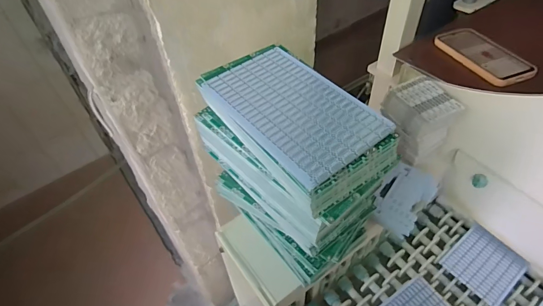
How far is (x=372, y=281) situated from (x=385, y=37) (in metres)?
0.453

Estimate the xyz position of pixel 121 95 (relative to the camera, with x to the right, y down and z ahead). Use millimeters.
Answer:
(-254, -97, 590)

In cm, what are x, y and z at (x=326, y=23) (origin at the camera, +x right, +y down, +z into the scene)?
(42.1, -98.5, 265.7)

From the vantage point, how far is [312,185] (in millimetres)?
271

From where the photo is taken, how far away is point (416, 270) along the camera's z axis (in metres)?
0.623

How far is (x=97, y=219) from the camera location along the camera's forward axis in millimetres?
2037

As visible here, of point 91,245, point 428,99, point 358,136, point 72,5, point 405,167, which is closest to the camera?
point 358,136

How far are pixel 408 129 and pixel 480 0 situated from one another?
44.1cm

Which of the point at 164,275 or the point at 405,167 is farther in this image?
the point at 164,275

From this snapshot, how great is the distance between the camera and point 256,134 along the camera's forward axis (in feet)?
1.017

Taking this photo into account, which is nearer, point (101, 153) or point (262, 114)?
point (262, 114)

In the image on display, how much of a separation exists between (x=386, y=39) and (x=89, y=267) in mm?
2080

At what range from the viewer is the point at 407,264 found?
0.620 metres

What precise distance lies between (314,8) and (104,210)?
5.973 ft

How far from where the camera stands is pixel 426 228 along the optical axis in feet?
2.167

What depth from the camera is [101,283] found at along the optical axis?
2062 millimetres

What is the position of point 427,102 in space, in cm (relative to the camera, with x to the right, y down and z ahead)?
(23.8, -7.6, 53.3)

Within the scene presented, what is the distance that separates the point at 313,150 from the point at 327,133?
0.023 metres

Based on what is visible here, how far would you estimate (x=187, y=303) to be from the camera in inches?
59.67

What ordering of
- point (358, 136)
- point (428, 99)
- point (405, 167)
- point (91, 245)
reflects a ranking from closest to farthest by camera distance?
1. point (358, 136)
2. point (428, 99)
3. point (405, 167)
4. point (91, 245)

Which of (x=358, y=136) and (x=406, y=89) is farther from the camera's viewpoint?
(x=406, y=89)

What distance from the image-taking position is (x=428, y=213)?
27.41 inches

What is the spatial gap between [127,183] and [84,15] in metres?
1.711
